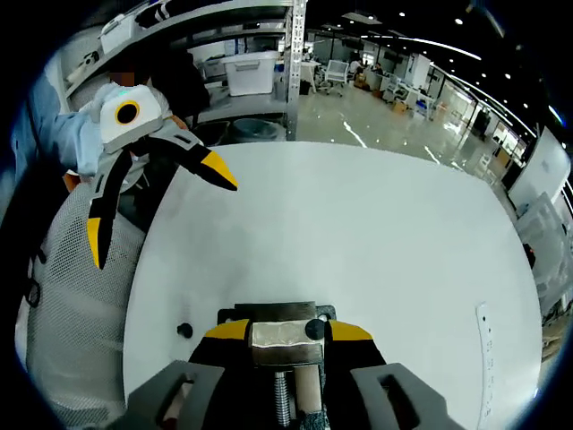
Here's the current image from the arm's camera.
1. The point at (320, 202) or the point at (325, 299): which one is farther away from the camera?
the point at (320, 202)
2. Next, the distance between the point at (181, 336) and the point at (320, 202). Round it.
11 inches
3. is the camera less than 10 inches away from the point at (298, 320)
yes
4. What's the distance to the point at (181, 336) from the camera position? Round it.
7 inches
5. Verify: the point at (366, 73) has smaller depth from the camera than the point at (428, 305).
no
6. From this vantage point, how far off is the point at (403, 215)? Round it.
12 inches
7. How far do you reckon the point at (403, 215) is from the point at (366, 73)? Round it.
193 inches
